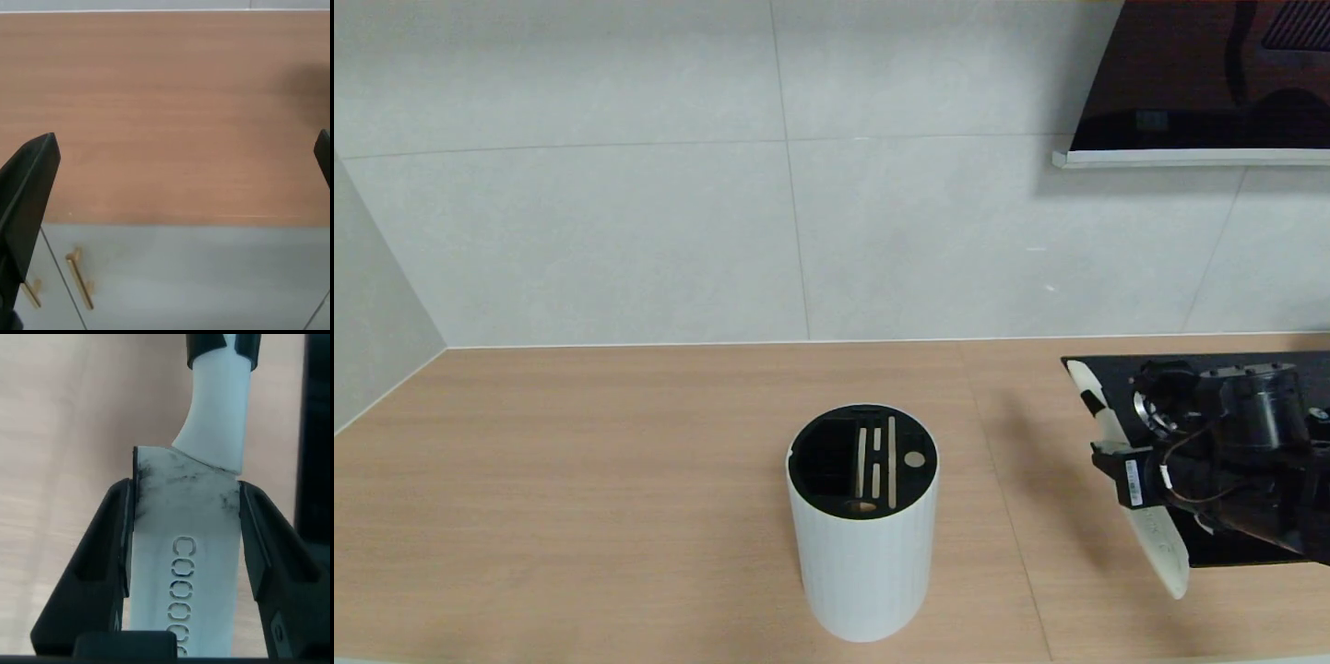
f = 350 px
### Checking: how far is the spot at pixel (310, 170) from my camera right now? In centimeters, please. Reply in plain English.
Depth: 41.4 centimetres.

### Checking: how far is the spot at pixel (149, 98) from my camera right now? In centimeters, please. Reply in plain English.
Depth: 52.9 centimetres.

### Checking: how far is the spot at pixel (165, 1) from my camera right now? In centimeters, please. Reply in plain English.
Depth: 78.4 centimetres.

